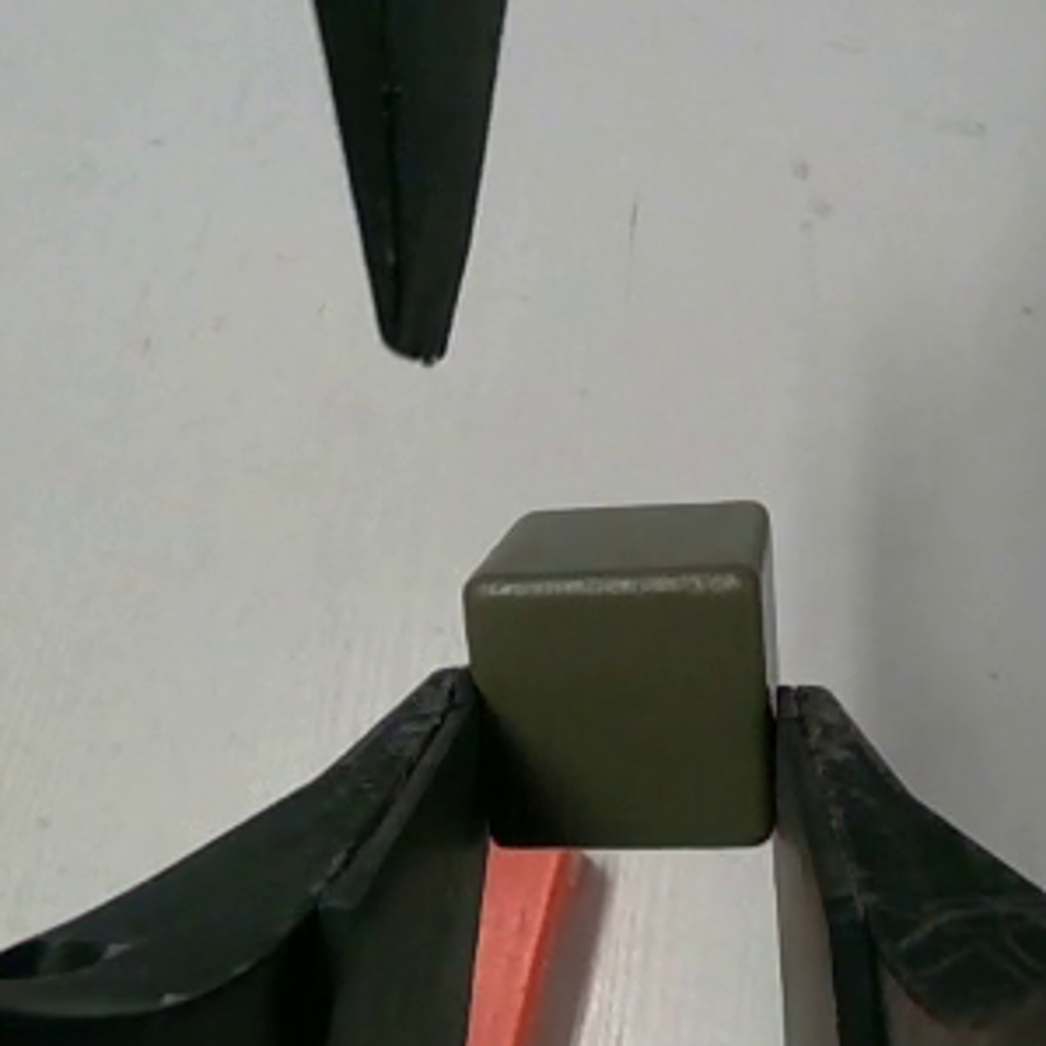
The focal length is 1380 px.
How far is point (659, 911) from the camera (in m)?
0.329
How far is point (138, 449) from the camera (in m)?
0.392
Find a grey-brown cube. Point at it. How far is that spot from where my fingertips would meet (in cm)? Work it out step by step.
Where the fingertips would meet: at (634, 714), depth ≈ 14.9 cm
Grey-brown cube: at (620, 624), depth ≈ 13.4 cm
Forward = object depth − fingertip depth = 13.4 − 14.9 = -1.5 cm
Right of the fingertips ≈ -0.1 cm
Down from the fingertips ≈ -1.0 cm
Total distance = √(forward² + right² + down²) = √((-1.5)² + (-0.1)² + (-1.0)²) = 1.8 cm
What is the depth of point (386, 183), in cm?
14.2
